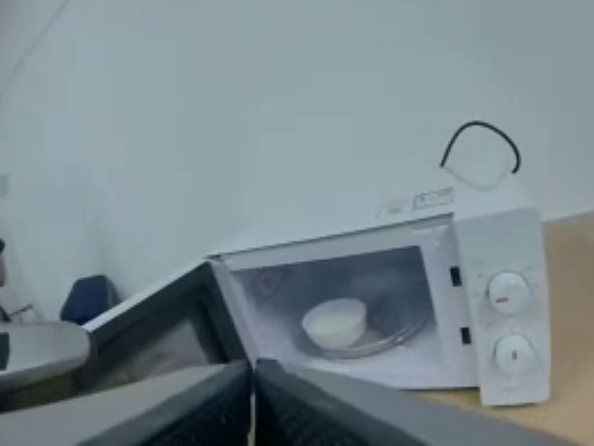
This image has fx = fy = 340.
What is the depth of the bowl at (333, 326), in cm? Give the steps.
True size ≈ 8.6 cm
Edges: (303, 327), (365, 322)
Apparent size = √((365 - 303)² + (327 - 322)²) = 62 px
Distance from the camera = focal length · true size / apparent size = 340 · 8.6 / 62 = 47.2 cm
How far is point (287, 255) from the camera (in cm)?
42.5
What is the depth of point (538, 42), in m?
0.621
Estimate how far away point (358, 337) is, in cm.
45.2
